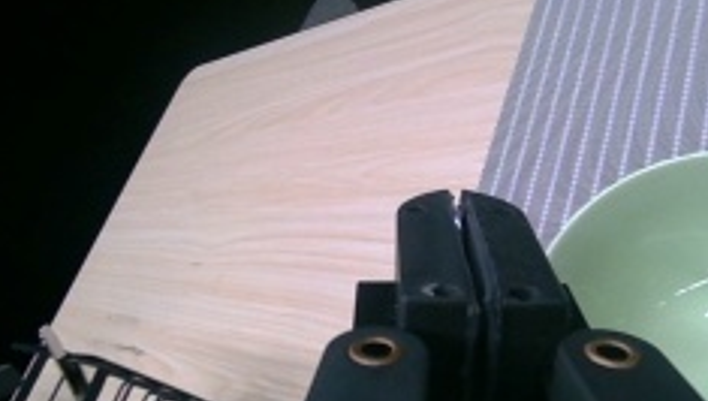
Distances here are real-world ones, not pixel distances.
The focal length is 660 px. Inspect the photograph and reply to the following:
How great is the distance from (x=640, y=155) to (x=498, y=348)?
28.4 cm

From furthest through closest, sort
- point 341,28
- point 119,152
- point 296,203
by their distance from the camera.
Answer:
point 119,152, point 341,28, point 296,203

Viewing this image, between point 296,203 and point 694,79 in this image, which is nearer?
point 694,79

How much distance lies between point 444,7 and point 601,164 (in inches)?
9.07

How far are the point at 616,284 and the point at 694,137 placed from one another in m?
0.106

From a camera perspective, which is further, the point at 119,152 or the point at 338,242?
the point at 119,152

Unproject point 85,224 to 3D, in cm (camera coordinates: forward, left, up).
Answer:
(130.7, 52.3, -4.7)

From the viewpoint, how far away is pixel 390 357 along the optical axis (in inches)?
2.72

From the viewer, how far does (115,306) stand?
2.042 ft

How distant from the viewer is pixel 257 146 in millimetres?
601

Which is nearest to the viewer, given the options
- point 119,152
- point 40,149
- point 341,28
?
point 341,28

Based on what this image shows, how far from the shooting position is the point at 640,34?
0.368 m

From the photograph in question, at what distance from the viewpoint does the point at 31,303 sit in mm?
1228

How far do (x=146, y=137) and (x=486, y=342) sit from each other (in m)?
1.416

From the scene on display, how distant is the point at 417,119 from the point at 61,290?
1.027 metres

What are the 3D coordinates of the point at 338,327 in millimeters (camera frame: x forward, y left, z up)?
(409, 9, -79)

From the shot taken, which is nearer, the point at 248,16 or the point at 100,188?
the point at 100,188

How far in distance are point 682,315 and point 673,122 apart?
0.115 metres

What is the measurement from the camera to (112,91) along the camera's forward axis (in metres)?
1.355

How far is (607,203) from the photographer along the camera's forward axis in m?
0.246

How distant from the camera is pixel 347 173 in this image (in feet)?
1.599

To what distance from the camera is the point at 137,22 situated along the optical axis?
55.22 inches

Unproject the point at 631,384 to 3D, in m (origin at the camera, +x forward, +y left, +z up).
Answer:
(0.063, -0.027, -0.018)
